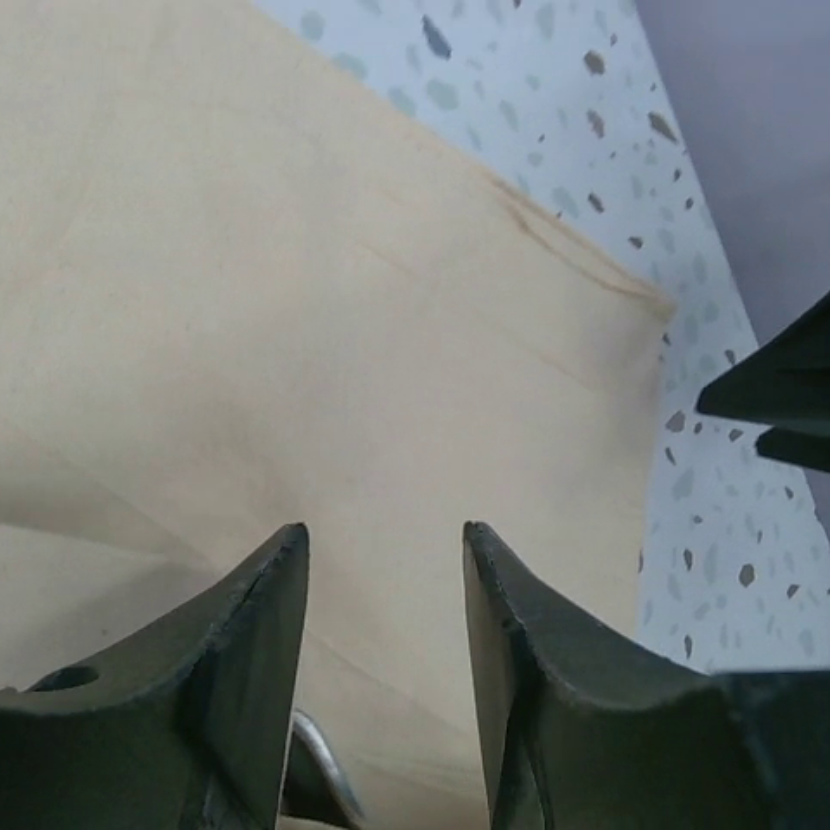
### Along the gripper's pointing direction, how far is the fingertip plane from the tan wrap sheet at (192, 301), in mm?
105

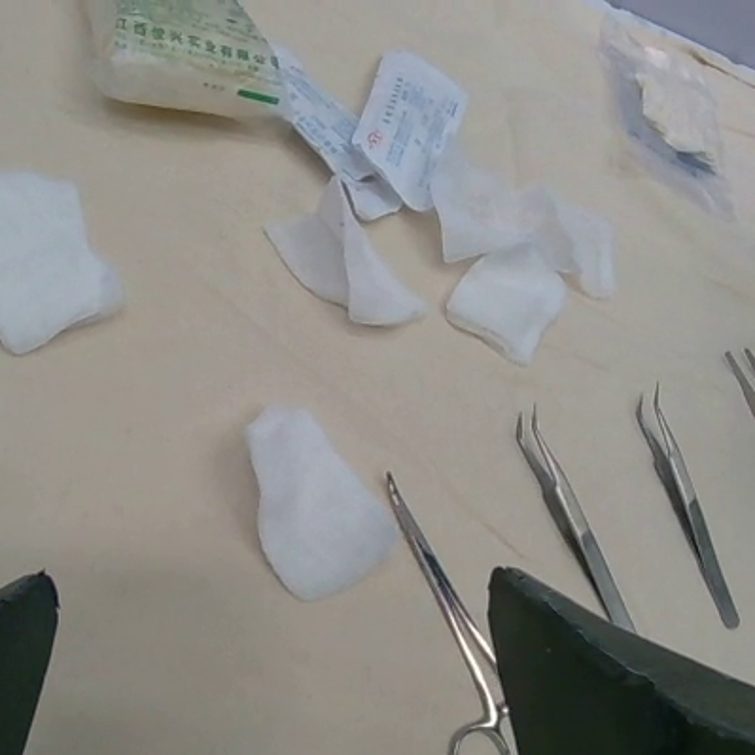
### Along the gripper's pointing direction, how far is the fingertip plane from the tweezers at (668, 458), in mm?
157

